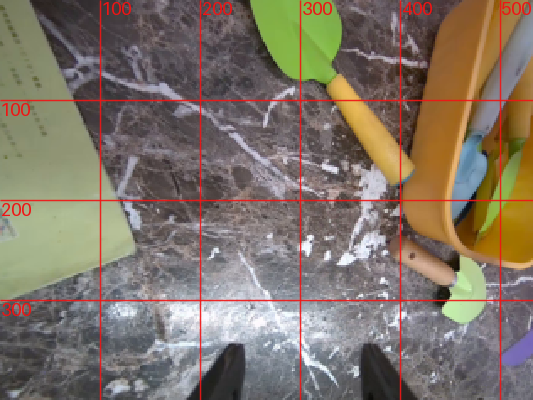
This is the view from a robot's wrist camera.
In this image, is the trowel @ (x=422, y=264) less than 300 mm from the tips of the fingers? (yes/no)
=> yes
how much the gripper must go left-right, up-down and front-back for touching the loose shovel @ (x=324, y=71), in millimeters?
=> right by 19 mm; up by 95 mm; forward by 177 mm
